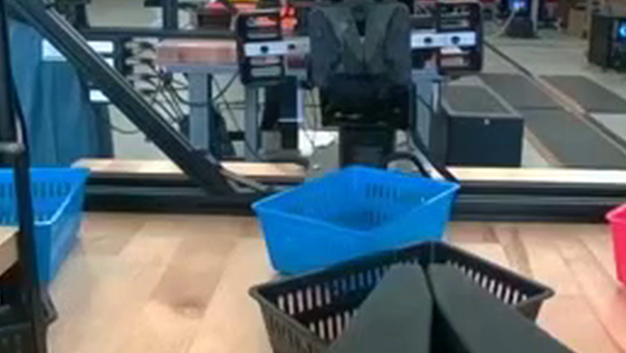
Prompt: Give an estimate of the distance between pixel (373,208) and pixel (283,271). In inches, please. Use a full sentence.
Response: From pixel (373,208) to pixel (283,271) it is 4.9 inches.

Prompt: For this image, determine the depth of pixel (200,303). In inches, please. Use a full sentence.
Response: By my estimate, pixel (200,303) is 23.3 inches from the camera.

Prompt: What's the distance to pixel (330,195) from the camera position in inches? Use a full sentence.
Response: Pixel (330,195) appears at a camera distance of 27.8 inches.

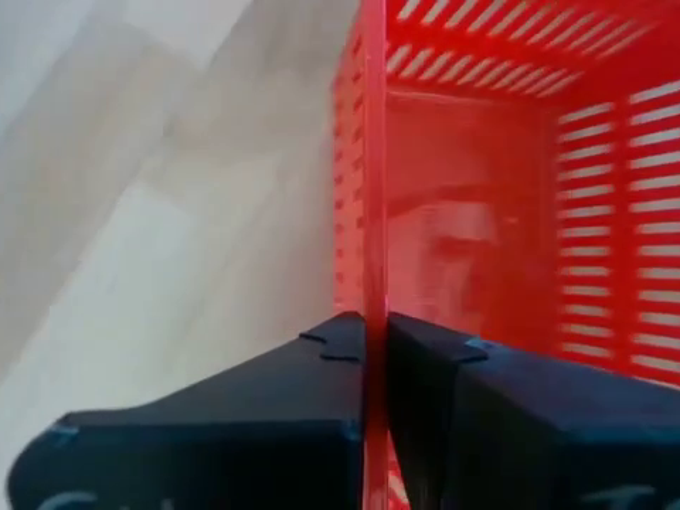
Prompt: Give an estimate of the distance between pixel (0,359) and pixel (662,61). In inches, please. Use a full sentence.
Response: From pixel (0,359) to pixel (662,61) it is 10.1 inches.

Prompt: For this image, determine the depth of pixel (568,87). In inches, please. Use a full sentence.
Response: By my estimate, pixel (568,87) is 7.4 inches from the camera.

Prompt: What's the distance to pixel (0,359) from the camera position in inches? Use a full sentence.
Response: Pixel (0,359) appears at a camera distance of 6.2 inches.

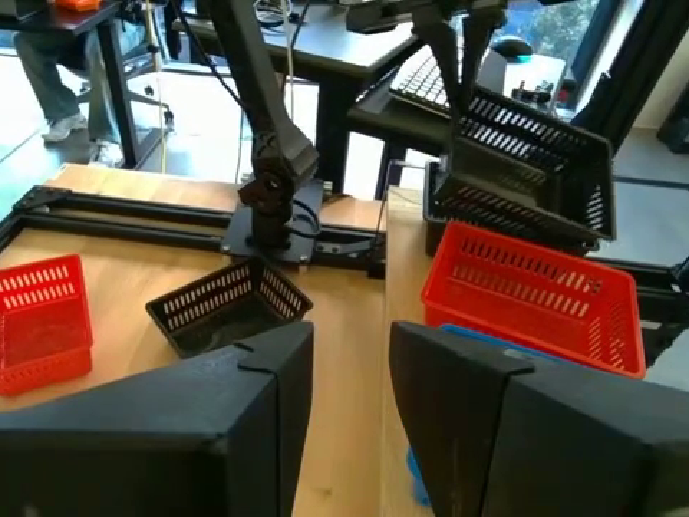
Prompt: Give an estimate of the distance between pixel (234,277) and pixel (429,484). In inches, please. Use a full sentence.
Response: From pixel (234,277) to pixel (429,484) it is 20.9 inches.

Prompt: For this image, determine the depth of pixel (234,277). In inches, please. Use a full sentence.
Response: By my estimate, pixel (234,277) is 23.2 inches from the camera.

Prompt: What's the distance to pixel (579,53) from the camera position in inches? Use a full sentence.
Response: Pixel (579,53) appears at a camera distance of 99.5 inches.

